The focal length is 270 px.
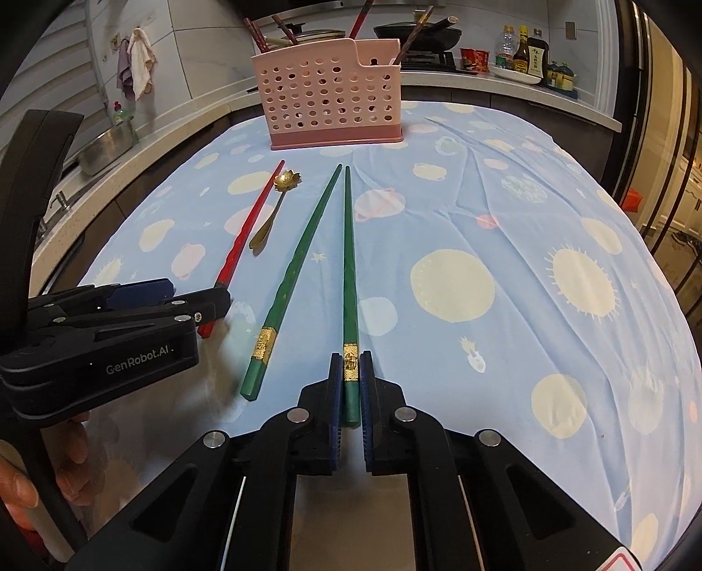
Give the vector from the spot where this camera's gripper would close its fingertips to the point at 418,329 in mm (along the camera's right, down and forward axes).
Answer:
(33, -19, 7)

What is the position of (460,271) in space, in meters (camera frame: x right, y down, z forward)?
(0.066, -0.015, 0.157)

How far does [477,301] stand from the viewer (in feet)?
0.47

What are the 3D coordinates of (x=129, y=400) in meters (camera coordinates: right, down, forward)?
(-0.142, 0.066, 0.119)

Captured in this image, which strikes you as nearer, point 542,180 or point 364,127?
point 542,180

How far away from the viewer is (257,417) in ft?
0.37

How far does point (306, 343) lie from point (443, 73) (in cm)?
81.5

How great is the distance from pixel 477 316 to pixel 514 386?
0.145ft

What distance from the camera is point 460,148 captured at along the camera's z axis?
0.28 metres

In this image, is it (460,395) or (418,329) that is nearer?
(460,395)

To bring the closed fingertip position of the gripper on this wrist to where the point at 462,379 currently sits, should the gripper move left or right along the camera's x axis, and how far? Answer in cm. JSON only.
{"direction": "right", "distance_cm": 5.0}

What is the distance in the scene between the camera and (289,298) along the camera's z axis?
6.15 inches

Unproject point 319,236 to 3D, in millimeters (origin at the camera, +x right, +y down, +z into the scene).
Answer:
(-23, -42, 190)

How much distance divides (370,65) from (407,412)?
0.34m

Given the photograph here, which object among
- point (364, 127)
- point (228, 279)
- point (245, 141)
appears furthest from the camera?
point (245, 141)

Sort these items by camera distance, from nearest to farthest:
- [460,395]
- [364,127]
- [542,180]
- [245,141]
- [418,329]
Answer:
[460,395]
[418,329]
[542,180]
[364,127]
[245,141]

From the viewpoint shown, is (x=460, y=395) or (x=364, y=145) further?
(x=364, y=145)

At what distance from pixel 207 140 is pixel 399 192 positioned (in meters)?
0.68

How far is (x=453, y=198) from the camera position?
20.7 cm

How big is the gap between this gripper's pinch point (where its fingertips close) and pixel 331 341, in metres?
0.02

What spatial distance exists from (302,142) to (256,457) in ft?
1.20

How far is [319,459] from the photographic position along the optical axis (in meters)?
0.06

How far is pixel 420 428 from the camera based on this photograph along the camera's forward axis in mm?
69

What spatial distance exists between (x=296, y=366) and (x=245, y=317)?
48mm

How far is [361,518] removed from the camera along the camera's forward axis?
0.08 meters

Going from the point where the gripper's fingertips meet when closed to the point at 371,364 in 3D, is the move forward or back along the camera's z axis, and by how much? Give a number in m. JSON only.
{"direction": "back", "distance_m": 0.018}

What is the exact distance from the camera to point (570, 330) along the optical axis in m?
0.12
